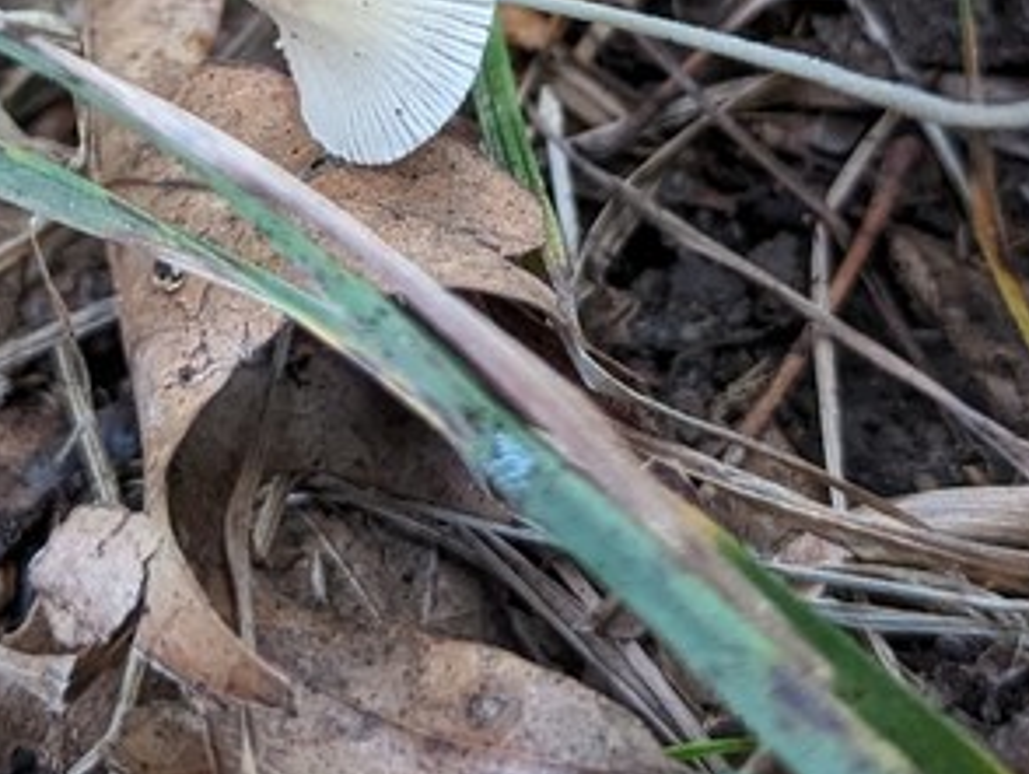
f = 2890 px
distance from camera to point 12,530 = 194 mm
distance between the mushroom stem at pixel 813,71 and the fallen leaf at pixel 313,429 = 41 mm
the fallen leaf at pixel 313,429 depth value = 189 mm
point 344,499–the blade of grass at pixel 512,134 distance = 27 mm
